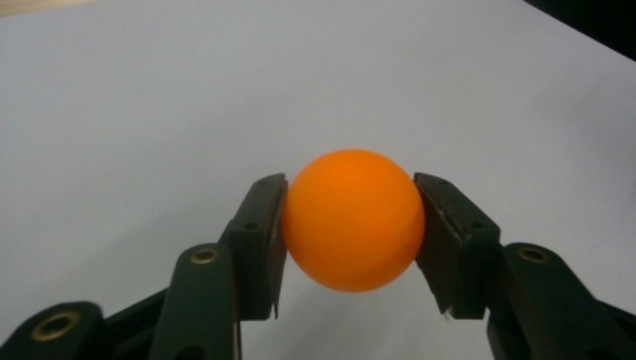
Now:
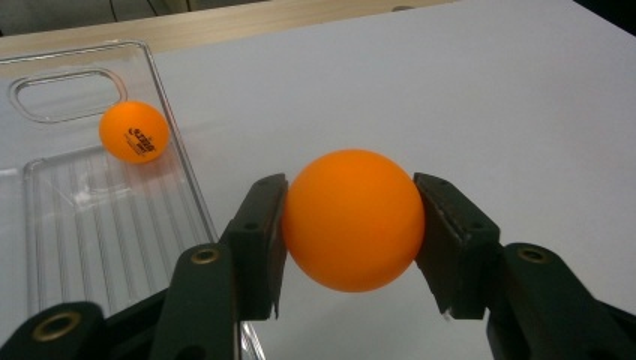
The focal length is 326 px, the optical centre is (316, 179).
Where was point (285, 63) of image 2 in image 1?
[76, 50]
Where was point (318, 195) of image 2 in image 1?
moved
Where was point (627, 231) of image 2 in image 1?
[506, 210]
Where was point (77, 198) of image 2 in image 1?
out of view
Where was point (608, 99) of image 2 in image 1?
[483, 58]
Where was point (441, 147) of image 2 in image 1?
[289, 139]
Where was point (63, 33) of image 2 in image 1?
out of view
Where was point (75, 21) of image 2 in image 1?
out of view
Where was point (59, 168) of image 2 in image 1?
out of view
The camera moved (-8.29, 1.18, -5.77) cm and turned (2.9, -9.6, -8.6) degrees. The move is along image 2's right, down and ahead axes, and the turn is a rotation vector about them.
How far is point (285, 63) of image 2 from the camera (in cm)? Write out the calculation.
Same point in image 1: (76, 50)
Lens distortion: small
Corrected for the turn = (76, 50) rotated by (-2.9, 9.6, 8.6) degrees = (173, 53)
Shift in x = 173 − 285 = -112 px
Pixels from centre = 173 − 316 = -143 px
Depth = (focal length × move right − pixels from centre × move ahead) / shift = (326 × (-8.29) − (-143) × (-5.77)) / (-112) = (-2702.54 − 825.11) / (-112) = -3527.65 / (-112) = 31.5 cm
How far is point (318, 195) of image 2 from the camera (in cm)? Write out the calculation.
Same point in image 1: it moved, so can't triangulate
Depth by eye ≈ 7.3 cm
